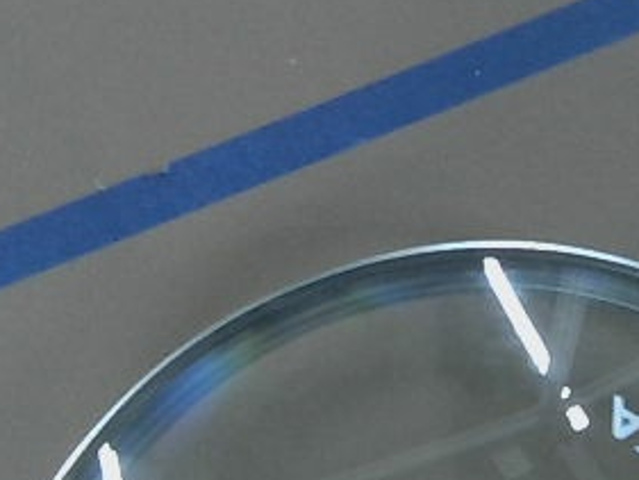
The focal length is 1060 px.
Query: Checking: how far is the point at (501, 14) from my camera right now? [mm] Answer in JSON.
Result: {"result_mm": 206}
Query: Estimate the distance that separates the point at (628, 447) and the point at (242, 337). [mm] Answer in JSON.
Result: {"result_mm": 78}
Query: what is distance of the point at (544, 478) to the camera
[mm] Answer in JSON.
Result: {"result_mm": 203}
